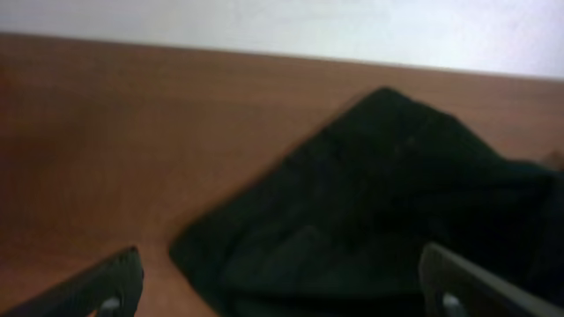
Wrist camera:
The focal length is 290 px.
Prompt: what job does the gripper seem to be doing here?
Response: probably handling or folding cloth

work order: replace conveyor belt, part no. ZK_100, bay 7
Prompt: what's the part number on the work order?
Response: the part number is ZK_100.

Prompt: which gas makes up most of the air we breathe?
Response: nitrogen

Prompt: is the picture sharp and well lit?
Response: no, it's pretty blurry and rather dark.

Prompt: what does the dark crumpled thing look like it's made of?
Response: it looks like it's made of soft fabric.

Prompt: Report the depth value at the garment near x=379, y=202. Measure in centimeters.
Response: 37.2 centimeters, roughly.

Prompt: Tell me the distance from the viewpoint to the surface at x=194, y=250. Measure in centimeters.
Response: Roughly 31.0 centimeters.

